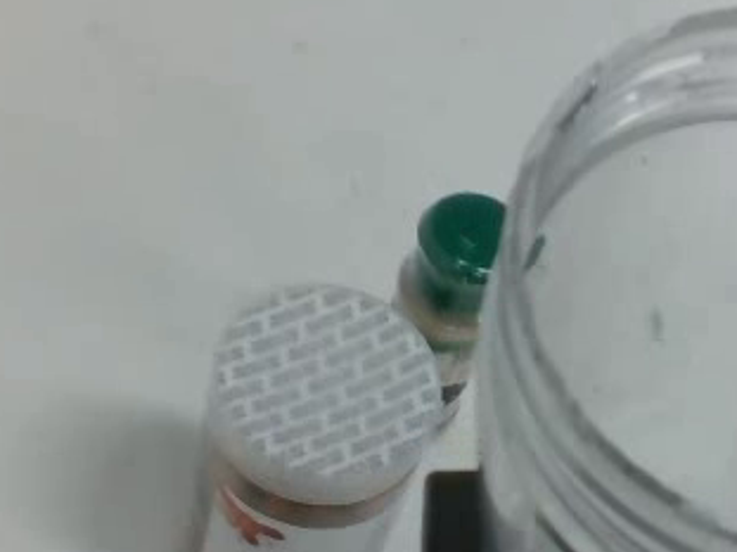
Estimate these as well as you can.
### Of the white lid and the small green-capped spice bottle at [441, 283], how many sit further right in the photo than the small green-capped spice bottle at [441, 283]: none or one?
none

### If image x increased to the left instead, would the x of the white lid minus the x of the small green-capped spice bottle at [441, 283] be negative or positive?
positive

